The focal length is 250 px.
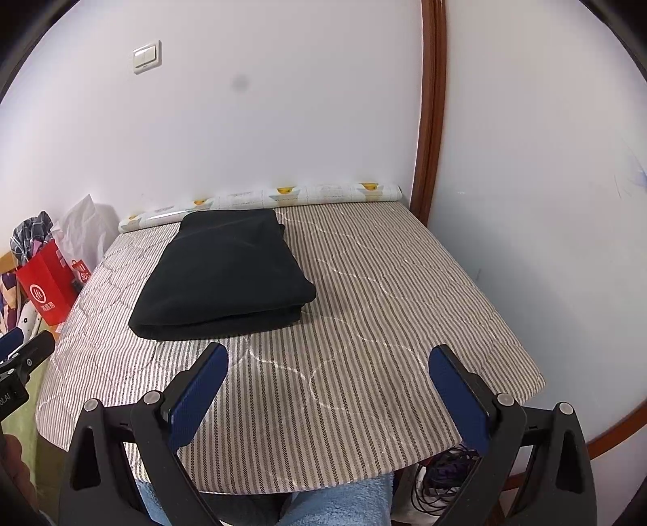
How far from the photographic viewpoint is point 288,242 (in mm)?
550

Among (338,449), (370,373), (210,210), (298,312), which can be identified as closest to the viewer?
(338,449)

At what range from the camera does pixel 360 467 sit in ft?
0.692

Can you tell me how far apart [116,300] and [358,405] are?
525 mm

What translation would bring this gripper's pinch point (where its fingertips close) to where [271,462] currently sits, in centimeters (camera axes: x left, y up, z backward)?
(6.1, -17.3, -8.5)

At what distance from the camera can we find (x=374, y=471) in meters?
0.206

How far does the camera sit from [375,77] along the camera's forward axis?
1.758 feet

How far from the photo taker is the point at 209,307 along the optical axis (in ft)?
1.030

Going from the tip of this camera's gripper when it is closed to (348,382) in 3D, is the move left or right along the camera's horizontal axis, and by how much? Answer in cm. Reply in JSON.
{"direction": "right", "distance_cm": 2.8}

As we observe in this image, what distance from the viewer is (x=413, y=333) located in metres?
0.365

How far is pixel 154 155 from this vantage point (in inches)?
21.28

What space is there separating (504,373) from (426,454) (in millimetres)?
177

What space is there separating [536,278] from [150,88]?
1031 mm

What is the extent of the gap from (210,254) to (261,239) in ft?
0.316

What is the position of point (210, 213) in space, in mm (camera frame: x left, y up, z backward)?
(301, 147, -598)

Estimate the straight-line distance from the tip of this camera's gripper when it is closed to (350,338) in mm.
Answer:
237

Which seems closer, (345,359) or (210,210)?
(345,359)

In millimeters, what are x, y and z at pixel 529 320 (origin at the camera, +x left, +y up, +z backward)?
(-435, -107, -406)

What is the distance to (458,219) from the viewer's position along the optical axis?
2.007ft

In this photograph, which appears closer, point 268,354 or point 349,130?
point 268,354

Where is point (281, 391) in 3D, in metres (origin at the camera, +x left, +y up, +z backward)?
(0.055, -0.151, -0.286)

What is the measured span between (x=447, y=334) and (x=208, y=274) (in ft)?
1.253

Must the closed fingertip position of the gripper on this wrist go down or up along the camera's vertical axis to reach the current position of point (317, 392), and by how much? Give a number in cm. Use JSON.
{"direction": "down", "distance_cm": 11.4}

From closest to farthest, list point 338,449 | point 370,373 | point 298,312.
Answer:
point 338,449 < point 370,373 < point 298,312

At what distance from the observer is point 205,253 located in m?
0.401

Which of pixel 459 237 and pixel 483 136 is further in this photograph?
pixel 459 237

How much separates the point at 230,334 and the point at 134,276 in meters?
0.346
